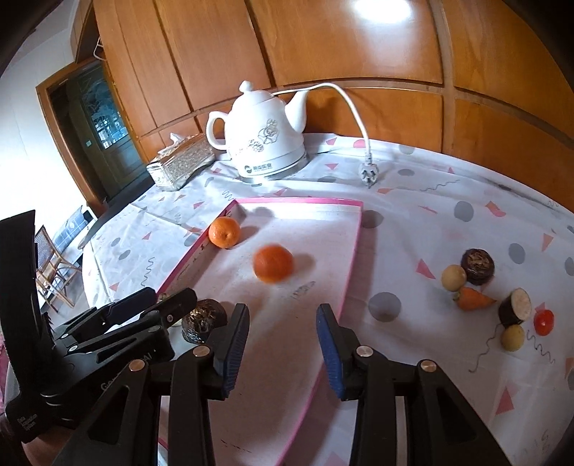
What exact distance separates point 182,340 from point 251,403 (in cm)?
9.8

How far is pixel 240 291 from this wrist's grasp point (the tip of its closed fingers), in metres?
0.11

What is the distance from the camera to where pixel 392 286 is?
0.19 m

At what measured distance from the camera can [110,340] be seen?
0.09 m

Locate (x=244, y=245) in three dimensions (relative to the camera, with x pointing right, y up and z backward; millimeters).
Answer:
(-48, 6, -278)

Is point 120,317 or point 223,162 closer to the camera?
point 120,317

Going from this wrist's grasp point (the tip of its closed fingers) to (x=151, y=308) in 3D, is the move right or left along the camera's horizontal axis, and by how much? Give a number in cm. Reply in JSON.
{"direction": "left", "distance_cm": 8.9}

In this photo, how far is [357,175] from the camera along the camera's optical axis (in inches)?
13.36

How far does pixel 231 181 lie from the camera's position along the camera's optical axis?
434 mm

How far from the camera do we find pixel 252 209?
0.31 meters

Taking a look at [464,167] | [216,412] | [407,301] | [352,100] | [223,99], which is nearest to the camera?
[216,412]

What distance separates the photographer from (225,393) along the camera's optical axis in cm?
6.3

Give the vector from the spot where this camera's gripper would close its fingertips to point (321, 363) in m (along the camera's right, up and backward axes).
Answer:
(0.029, -0.052, -0.025)

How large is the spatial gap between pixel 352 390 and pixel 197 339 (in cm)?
15.3

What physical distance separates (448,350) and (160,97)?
108.8 cm

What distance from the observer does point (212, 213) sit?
362 mm

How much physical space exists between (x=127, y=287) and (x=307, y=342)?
28.7 centimetres

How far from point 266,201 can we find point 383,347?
0.23 m

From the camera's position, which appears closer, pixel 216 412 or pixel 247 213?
pixel 216 412

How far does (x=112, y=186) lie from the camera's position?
2983 millimetres

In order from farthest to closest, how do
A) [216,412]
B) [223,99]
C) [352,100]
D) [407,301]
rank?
1. [223,99]
2. [352,100]
3. [407,301]
4. [216,412]

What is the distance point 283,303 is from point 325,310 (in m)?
0.10

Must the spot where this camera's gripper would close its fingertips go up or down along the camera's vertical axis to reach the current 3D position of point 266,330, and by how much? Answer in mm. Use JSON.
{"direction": "down", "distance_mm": 35}

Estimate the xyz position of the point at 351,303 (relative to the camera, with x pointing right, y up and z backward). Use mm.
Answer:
(61, -48, -187)

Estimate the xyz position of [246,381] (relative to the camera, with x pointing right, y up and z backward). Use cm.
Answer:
(-2.9, -10.7, -15.6)

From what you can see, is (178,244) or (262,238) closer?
(262,238)

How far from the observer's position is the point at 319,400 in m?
0.14
